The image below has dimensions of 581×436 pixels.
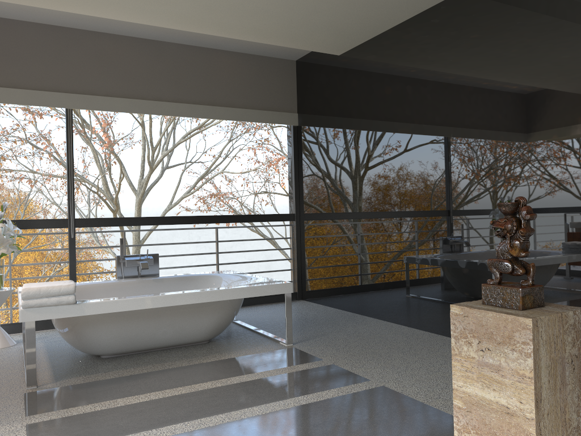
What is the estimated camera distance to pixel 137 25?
506 cm

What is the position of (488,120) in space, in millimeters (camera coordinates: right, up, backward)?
(1488, 699, -3787)

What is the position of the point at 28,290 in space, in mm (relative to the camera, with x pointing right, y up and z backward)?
(-1638, -484, -3147)

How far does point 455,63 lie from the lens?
406 centimetres

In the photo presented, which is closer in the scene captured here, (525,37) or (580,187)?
(580,187)

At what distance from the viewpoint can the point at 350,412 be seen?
2.63m

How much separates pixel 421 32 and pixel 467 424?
3.54m

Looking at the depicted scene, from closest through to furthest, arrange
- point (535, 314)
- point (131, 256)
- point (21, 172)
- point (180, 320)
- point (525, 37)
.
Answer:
point (535, 314)
point (525, 37)
point (180, 320)
point (131, 256)
point (21, 172)

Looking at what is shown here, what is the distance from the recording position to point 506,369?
1601mm

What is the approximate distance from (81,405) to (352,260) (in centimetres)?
316

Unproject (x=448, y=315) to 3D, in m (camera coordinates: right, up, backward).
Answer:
(1.31, -0.85, -4.17)

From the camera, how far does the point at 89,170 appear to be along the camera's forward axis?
6746 millimetres

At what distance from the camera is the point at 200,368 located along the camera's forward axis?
348 cm

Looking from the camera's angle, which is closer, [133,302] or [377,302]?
[133,302]

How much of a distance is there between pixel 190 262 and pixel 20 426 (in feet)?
15.4

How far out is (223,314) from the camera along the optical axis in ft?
13.3

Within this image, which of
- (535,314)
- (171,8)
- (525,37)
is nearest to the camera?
(535,314)

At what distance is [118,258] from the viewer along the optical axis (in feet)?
15.5

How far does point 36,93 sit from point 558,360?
16.2 ft

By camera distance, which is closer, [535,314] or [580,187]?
[535,314]

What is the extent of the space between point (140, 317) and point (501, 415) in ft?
9.01

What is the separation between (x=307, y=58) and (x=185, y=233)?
9.78ft

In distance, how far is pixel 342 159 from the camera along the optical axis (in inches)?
215
